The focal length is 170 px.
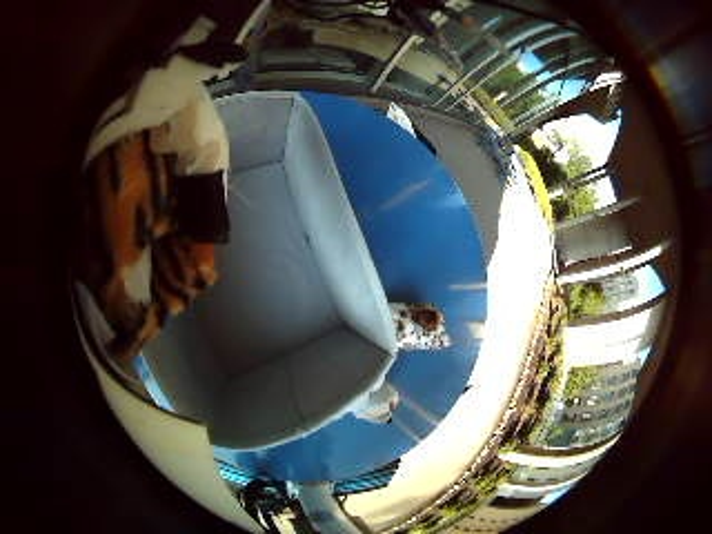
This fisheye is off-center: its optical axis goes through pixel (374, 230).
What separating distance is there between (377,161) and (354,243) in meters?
0.326

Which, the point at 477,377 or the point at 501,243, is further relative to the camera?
the point at 501,243

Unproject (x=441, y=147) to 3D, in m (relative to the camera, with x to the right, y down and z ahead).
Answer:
(1.040, -1.488, 2.182)

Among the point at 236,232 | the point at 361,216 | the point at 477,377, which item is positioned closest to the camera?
the point at 236,232

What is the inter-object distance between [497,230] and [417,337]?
10.565ft

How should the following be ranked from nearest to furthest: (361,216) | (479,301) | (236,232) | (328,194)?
(328,194), (236,232), (361,216), (479,301)

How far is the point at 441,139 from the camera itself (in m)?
2.276

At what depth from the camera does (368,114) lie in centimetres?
42.5

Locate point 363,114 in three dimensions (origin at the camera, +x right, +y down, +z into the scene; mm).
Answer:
(-27, -393, 416)

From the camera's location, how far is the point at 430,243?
42.1 centimetres

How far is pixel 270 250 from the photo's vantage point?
23.1 cm

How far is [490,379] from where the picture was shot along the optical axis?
179.1 cm

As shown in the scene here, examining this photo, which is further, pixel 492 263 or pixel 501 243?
pixel 501 243

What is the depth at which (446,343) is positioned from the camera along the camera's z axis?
279 mm

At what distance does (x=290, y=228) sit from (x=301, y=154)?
0.387 feet

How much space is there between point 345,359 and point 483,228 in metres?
2.768

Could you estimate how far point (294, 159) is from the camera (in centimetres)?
21.0

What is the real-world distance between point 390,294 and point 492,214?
3.206 m

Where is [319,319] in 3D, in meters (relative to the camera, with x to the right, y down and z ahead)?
(-0.084, 0.114, 0.242)

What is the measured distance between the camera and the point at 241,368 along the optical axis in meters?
0.164

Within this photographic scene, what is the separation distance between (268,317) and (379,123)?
0.557 metres

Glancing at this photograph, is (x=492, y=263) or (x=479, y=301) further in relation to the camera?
(x=492, y=263)

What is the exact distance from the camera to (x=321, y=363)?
171 mm
